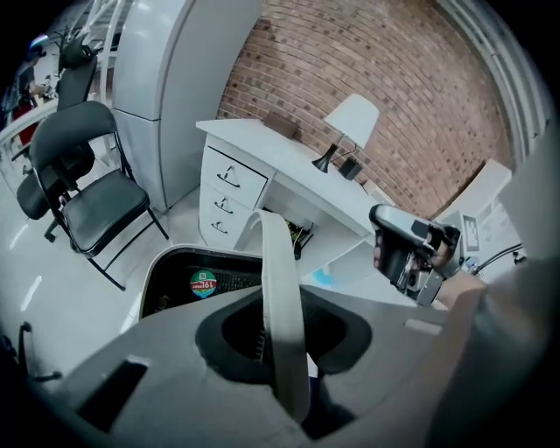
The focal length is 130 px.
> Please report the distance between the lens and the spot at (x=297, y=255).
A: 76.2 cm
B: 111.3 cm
B
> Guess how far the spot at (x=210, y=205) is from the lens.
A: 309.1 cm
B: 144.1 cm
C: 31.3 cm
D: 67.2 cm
D
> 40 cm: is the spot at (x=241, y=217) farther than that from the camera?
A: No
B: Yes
B
